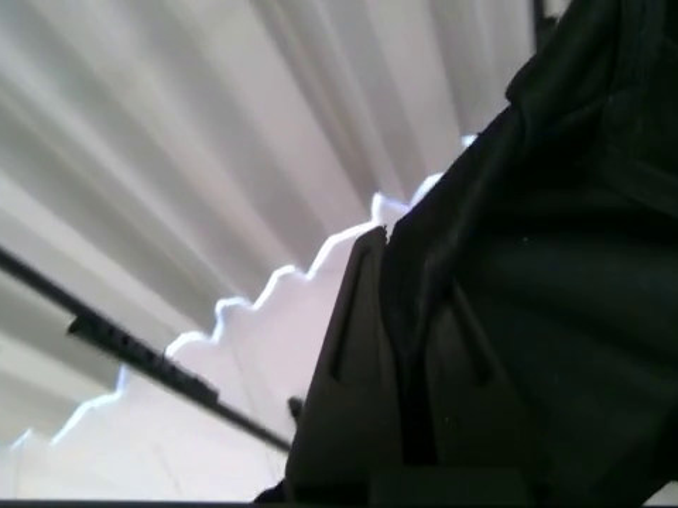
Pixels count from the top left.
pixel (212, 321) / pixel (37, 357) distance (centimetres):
45.2
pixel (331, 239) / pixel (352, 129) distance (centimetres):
36.7
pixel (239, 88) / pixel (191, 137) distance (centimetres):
14.2
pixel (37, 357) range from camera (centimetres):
116.5
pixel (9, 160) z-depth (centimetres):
86.1
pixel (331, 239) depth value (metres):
1.347
